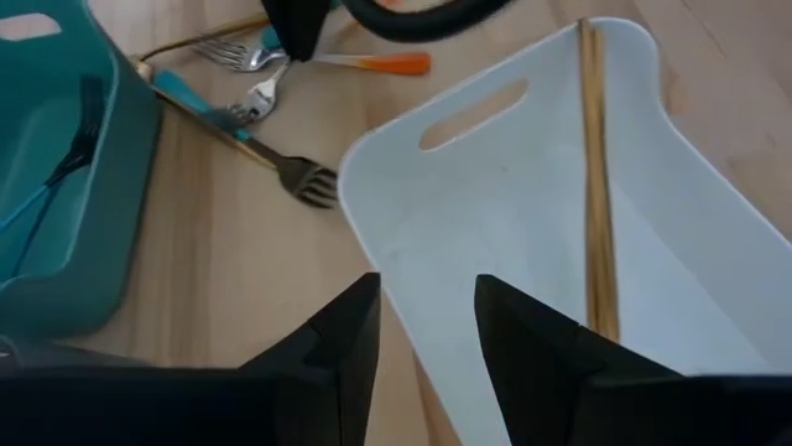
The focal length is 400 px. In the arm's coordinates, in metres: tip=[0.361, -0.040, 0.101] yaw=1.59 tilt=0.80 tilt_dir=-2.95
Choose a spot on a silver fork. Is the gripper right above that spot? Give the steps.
Silver fork: at (245, 60)
Going straight down, the gripper lands at: (458, 351)
Gap right in the image ≈ -0.141 m
Gap up in the image ≈ 0.209 m
Image right, in the arm's axes = (cos(yaw), sin(yaw)) = (cos(1.59), sin(1.59)) = (-0.019, 1.000)
Image up, in the arm's axes = (-sin(yaw), cos(yaw)) = (-1.000, -0.019)
Move = gap right · image right + gap up · image up = -0.141 · (-0.019, 1.000) + 0.209 · (-1.000, -0.019) = (-0.206, -0.145) m
Target = tip + move = (0.361, -0.040) + (-0.206, -0.145) = (0.155, -0.185) m
Distance to move = √((-0.206)² + (-0.145)²) = 0.252 m
Lined up (within 0.02 m)? 0.252 ≥ 0.02, so no
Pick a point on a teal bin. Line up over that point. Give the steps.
Teal bin: at (64, 271)
Going straight down, the gripper lands at: (458, 351)
Gap right in the image ≈ -0.188 m
Gap up in the image ≈ 0.035 m
Image right, in the arm's axes = (cos(yaw), sin(yaw)) = (cos(1.59), sin(1.59)) = (-0.019, 1.000)
Image up, in the arm's axes = (-sin(yaw), cos(yaw)) = (-1.000, -0.019)
Move = gap right · image right + gap up · image up = -0.188 · (-0.019, 1.000) + 0.035 · (-1.000, -0.019) = (-0.031, -0.189) m
Target = tip + move = (0.361, -0.040) + (-0.031, -0.189) = (0.330, -0.229) m
Distance to move = √((-0.031)² + (-0.189)²) = 0.192 m
Already lined up (within 0.02 m)? 0.192 ≥ 0.02, so no
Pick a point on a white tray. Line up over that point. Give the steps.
White tray: at (463, 209)
Going straight down, the gripper lands at: (458, 351)
Gap right in the image ≈ 0.008 m
Gap up in the image ≈ 0.077 m
Image right, in the arm's axes = (cos(yaw), sin(yaw)) = (cos(1.59), sin(1.59)) = (-0.019, 1.000)
Image up, in the arm's axes = (-sin(yaw), cos(yaw)) = (-1.000, -0.019)
Move = gap right · image right + gap up · image up = 0.008 · (-0.019, 1.000) + 0.077 · (-1.000, -0.019) = (-0.077, 0.007) m
Target = tip + move = (0.361, -0.040) + (-0.077, 0.007) = (0.284, -0.033) m
Distance to move = √((-0.077)² + 0.007²) = 0.077 m
Already lined up (within 0.02 m)? 0.077 ≥ 0.02, so no
